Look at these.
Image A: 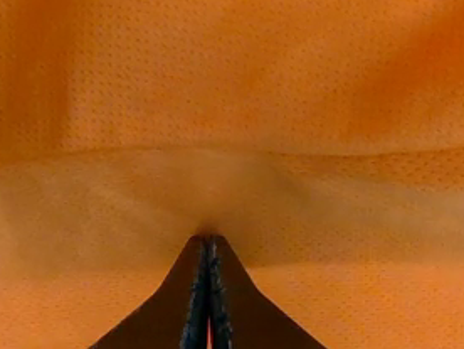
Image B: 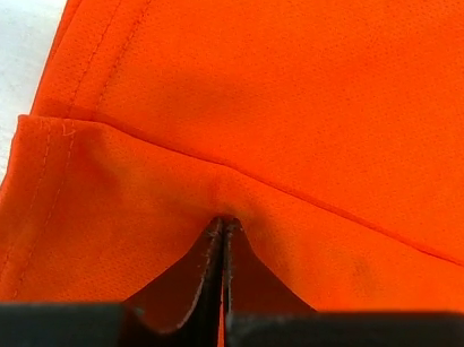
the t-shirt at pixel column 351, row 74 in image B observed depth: 14.1 centimetres
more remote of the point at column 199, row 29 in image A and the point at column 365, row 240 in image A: The point at column 365, row 240 in image A
